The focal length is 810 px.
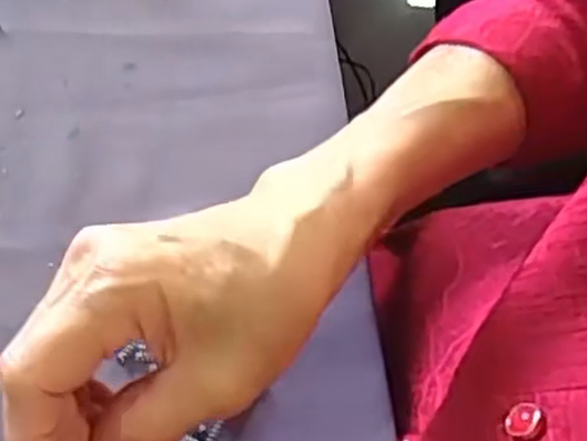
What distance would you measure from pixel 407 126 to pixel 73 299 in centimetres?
13.4

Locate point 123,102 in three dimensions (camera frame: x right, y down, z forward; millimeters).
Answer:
(-82, -57, 380)

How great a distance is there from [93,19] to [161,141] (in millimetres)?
78

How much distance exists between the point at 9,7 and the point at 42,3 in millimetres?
17

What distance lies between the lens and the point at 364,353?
34.6 centimetres

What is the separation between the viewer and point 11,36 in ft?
1.246

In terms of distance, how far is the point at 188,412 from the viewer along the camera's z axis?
241 millimetres

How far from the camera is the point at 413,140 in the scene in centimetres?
29.0

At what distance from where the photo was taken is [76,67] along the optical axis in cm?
38.1

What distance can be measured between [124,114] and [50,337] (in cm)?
18.1

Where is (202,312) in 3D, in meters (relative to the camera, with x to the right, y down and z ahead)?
(-0.027, 0.026, 0.235)

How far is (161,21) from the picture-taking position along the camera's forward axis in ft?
1.324

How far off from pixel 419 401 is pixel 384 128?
121 mm

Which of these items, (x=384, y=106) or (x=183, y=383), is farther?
(x=384, y=106)

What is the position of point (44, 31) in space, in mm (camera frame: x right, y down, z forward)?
(-123, -94, 385)

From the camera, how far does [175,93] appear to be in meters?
0.387

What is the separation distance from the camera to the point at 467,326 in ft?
1.230

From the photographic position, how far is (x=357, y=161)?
28.3 cm

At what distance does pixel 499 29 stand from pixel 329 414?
161 mm
